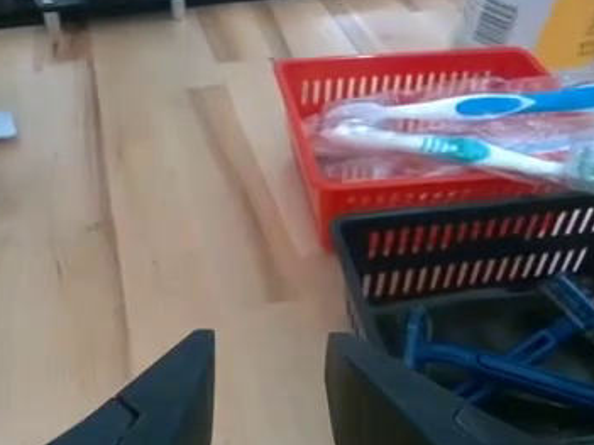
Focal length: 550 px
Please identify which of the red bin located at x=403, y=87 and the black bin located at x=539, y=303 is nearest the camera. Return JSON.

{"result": "black bin"}

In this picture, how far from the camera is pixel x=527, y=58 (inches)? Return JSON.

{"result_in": 13.5}

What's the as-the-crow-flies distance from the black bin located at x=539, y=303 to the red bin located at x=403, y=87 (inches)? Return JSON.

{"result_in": 5.8}

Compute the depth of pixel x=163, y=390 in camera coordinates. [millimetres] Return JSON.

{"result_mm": 74}

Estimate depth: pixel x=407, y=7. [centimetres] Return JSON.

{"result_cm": 51.6}

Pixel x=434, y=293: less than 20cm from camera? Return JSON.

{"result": false}

